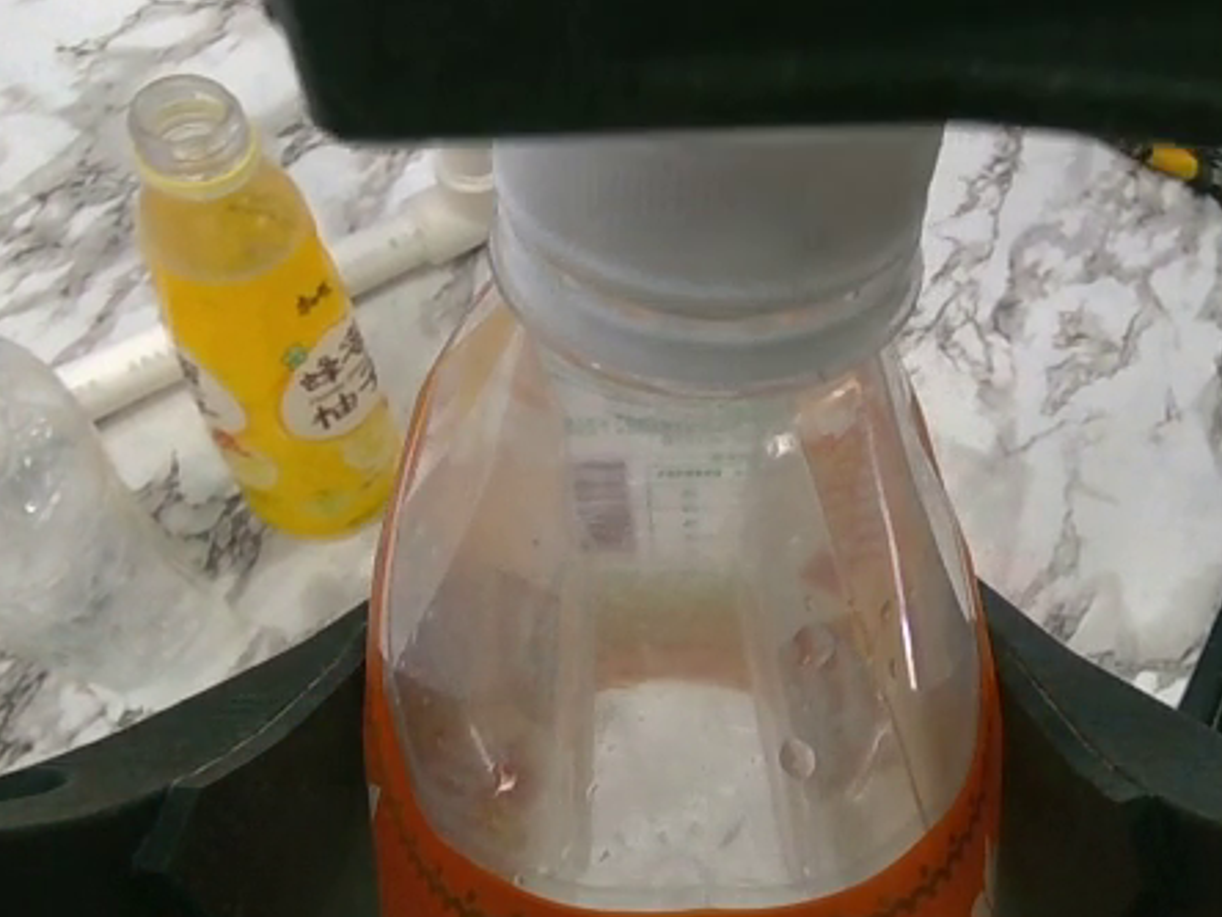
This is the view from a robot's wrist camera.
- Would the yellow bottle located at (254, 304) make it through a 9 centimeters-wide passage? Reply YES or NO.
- YES
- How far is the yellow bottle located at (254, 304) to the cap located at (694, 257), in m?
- 0.275 meters
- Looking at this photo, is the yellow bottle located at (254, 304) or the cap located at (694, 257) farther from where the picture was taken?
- the yellow bottle
